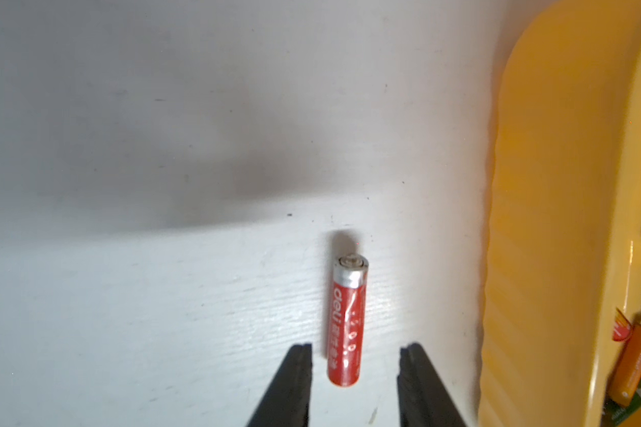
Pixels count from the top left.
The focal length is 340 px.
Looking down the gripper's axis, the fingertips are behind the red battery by 28 mm.
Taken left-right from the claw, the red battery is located 4 mm left.
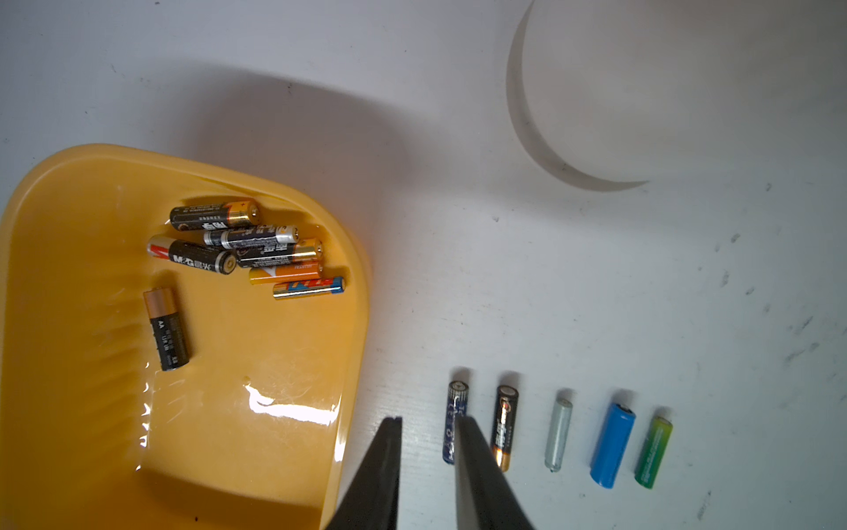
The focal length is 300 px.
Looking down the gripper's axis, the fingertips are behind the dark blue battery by 68 mm.
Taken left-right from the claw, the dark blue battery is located 20 mm right.
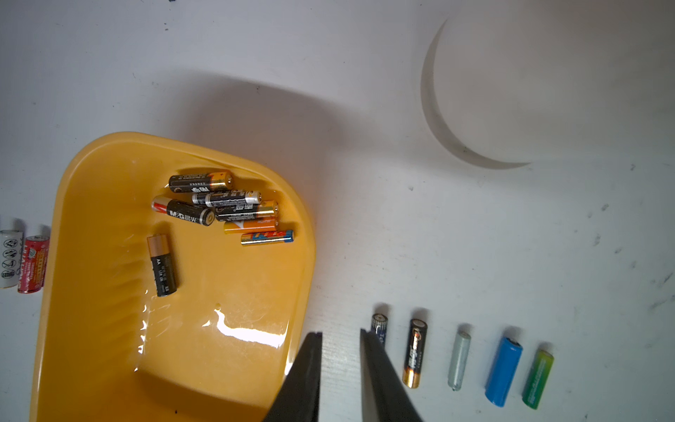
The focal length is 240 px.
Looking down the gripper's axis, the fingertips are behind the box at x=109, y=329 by 66 mm.
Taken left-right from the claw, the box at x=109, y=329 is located 184 mm left.
